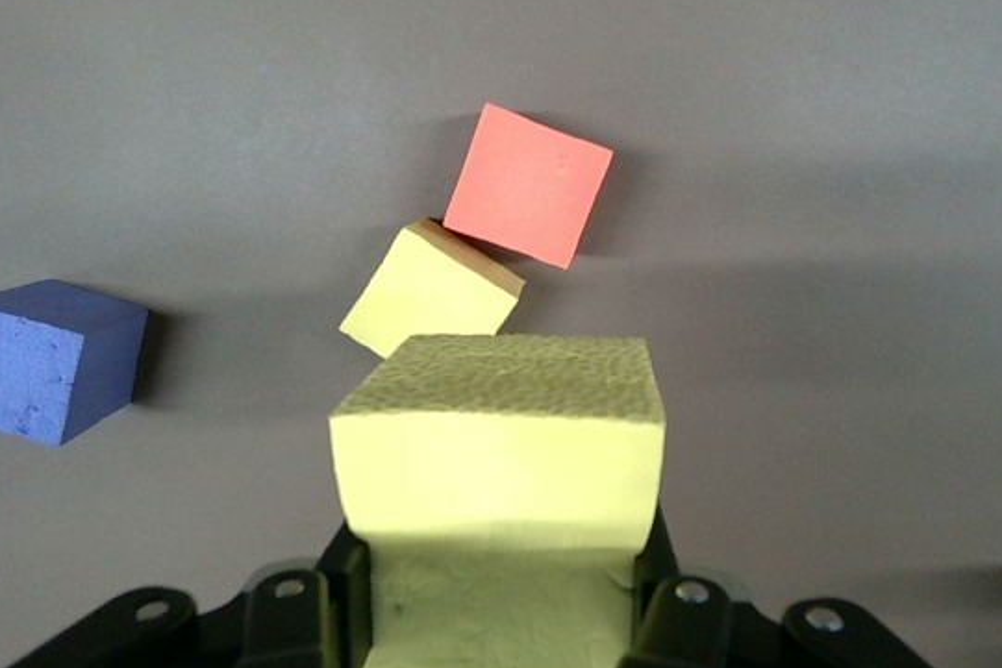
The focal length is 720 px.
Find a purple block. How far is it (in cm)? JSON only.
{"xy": [43, 361], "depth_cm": 34.3}
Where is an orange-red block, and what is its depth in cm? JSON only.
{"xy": [530, 184], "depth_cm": 32.9}
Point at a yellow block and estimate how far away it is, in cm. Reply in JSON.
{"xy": [497, 439], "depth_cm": 12.3}
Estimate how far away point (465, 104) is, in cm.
38.1
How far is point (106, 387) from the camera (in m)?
0.38
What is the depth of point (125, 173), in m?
0.39
